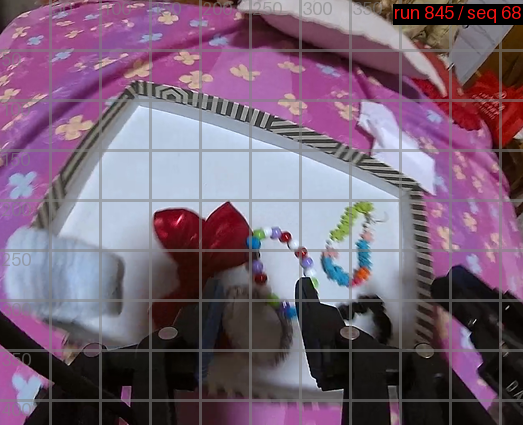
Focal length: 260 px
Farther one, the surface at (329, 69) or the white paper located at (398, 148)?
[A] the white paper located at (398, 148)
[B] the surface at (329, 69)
B
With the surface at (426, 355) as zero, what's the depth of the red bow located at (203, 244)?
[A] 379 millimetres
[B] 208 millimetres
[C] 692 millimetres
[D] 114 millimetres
D
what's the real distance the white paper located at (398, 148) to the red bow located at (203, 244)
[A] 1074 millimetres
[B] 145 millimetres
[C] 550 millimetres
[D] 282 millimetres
D
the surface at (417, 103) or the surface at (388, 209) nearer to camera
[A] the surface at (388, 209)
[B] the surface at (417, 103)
A
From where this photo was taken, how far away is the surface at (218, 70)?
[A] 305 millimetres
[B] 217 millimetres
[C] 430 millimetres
A
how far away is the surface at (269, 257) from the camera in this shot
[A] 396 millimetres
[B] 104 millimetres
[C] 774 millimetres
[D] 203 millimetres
D
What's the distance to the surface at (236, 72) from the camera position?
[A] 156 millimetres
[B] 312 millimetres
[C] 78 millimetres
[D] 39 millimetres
B
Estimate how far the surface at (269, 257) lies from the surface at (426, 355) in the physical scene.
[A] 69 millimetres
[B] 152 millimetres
B
